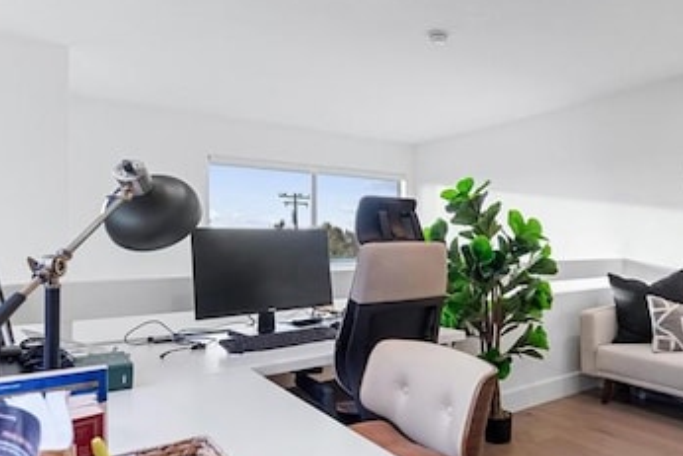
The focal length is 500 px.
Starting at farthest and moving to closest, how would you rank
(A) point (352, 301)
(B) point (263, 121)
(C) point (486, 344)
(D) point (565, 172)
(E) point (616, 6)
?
(B) point (263, 121)
(D) point (565, 172)
(C) point (486, 344)
(E) point (616, 6)
(A) point (352, 301)

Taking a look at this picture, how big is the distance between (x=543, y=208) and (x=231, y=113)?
3053 mm

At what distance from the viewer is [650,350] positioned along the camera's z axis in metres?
2.85

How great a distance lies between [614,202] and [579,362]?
139 centimetres

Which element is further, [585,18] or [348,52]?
[348,52]

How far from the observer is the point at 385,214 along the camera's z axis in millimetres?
2174

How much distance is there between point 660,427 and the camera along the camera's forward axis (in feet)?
8.57

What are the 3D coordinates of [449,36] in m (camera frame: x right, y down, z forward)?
(0.66, -1.13, 2.93)

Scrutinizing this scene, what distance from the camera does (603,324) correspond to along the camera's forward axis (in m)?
3.14

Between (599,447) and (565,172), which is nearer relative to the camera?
(599,447)

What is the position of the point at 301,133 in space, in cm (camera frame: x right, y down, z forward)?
(-35, -100, 562)

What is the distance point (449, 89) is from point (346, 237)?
2428 mm

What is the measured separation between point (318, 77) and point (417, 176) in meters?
2.72

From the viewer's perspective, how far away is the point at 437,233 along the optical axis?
2.84m

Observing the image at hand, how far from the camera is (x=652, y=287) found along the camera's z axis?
10.1ft

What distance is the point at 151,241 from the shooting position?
142cm

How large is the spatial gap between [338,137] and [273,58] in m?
2.36

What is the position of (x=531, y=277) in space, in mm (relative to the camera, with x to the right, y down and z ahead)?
(1132, 291, 2795)

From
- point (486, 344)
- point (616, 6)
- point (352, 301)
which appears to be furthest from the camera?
point (486, 344)

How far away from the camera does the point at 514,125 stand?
4845mm

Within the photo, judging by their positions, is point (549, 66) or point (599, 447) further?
point (549, 66)

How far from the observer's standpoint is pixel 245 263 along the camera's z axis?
2389 millimetres

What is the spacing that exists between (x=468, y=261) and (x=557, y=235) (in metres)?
2.01
